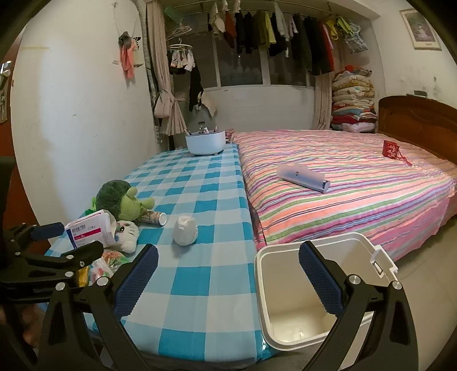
**Question:** Can you tell how far the grey case is from the camera? Give it in centimetres.
**Answer:** About 42.6 centimeters

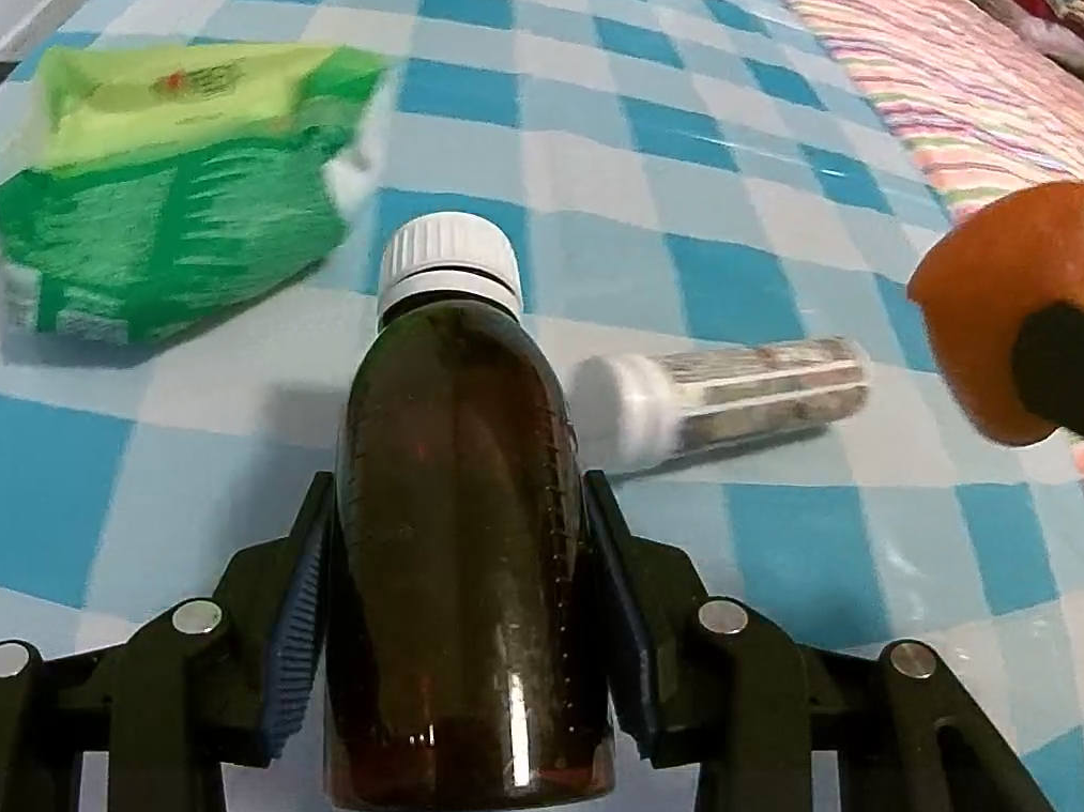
**Question:** Can you tell how far the worktop is from the camera? Give it in centimetres.
**Answer:** About 34.6 centimeters

